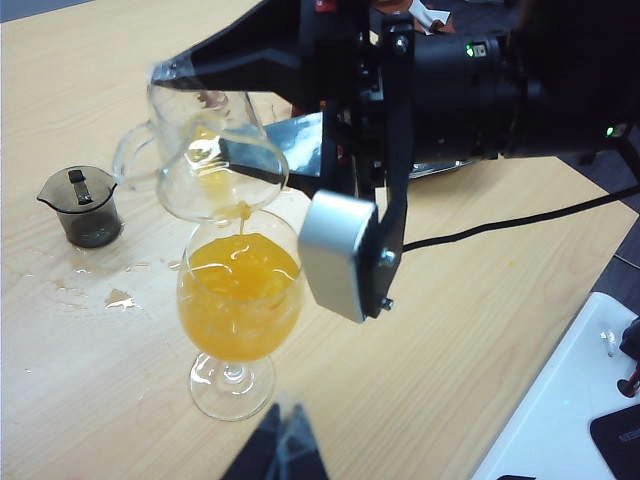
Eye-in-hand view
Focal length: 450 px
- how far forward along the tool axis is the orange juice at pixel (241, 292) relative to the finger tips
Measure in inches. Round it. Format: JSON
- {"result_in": 6}
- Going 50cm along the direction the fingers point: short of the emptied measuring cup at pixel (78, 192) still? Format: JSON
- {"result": false}
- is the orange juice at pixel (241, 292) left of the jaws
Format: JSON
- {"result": true}
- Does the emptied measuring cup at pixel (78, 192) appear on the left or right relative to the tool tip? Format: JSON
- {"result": "left"}
